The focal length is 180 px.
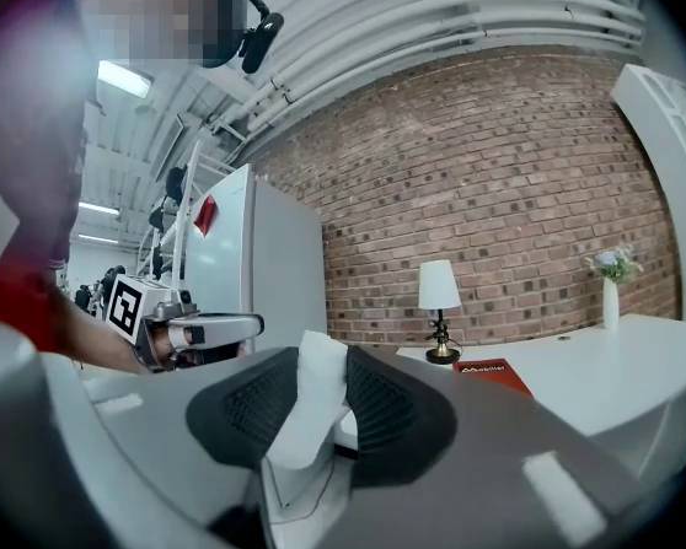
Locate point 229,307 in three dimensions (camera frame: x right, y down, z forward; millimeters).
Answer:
(-367, 114, 543)

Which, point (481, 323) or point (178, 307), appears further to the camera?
point (481, 323)

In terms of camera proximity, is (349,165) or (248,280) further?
(349,165)

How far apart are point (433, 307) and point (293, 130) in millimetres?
1725

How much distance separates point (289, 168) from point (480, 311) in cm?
155.0

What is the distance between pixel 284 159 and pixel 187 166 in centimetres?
78.7

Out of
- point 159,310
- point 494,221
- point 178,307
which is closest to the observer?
point 159,310

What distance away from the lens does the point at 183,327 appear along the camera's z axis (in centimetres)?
16.6

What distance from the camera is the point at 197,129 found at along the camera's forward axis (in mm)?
1204

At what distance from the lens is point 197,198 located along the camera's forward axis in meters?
0.890

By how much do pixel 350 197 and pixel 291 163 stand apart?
2.194 ft

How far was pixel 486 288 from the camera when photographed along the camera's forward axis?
730 mm

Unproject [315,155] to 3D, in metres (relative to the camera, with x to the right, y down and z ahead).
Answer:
(-0.190, -0.872, 1.200)

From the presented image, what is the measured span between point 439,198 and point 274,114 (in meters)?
1.421

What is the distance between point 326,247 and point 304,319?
47.7 centimetres

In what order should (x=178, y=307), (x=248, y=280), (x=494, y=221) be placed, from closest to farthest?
(x=178, y=307), (x=248, y=280), (x=494, y=221)

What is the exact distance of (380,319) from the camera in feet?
3.097

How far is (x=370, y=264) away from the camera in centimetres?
98.2

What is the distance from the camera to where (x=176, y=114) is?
98.2 centimetres

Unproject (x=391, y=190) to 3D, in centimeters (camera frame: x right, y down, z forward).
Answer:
(26.8, -44.5, 94.1)

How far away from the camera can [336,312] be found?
3.479 ft

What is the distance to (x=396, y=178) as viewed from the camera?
36.59 inches

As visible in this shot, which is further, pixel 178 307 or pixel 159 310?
pixel 178 307
